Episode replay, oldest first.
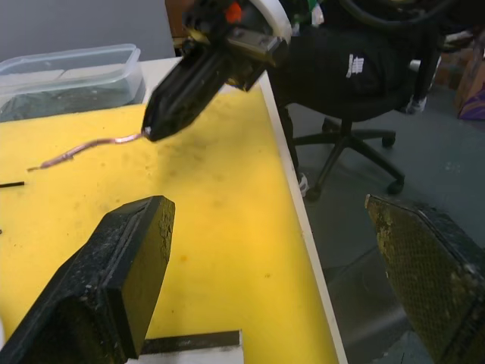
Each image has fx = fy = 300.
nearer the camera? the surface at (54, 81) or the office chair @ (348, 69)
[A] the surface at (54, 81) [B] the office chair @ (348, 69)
A
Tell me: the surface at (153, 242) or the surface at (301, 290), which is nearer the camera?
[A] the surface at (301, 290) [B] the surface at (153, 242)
B
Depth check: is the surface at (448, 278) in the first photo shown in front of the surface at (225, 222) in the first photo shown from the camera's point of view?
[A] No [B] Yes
B
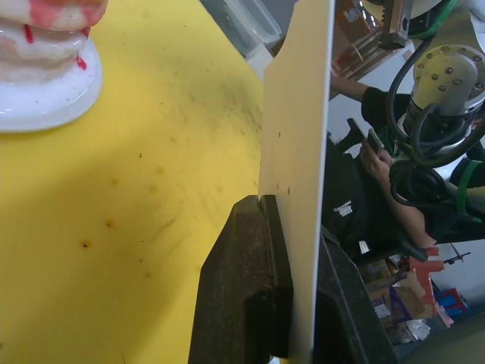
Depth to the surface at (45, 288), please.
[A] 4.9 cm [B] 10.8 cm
B
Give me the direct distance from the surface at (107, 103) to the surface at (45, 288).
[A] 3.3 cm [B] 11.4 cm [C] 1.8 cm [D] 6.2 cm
B
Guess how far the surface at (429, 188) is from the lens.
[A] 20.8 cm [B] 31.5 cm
B
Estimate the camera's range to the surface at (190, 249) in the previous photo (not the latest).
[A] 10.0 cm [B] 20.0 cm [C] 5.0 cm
B
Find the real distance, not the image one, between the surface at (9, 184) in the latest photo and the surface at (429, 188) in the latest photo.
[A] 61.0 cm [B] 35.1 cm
B
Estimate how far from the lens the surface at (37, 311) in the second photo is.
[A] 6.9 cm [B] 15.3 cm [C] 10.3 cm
C
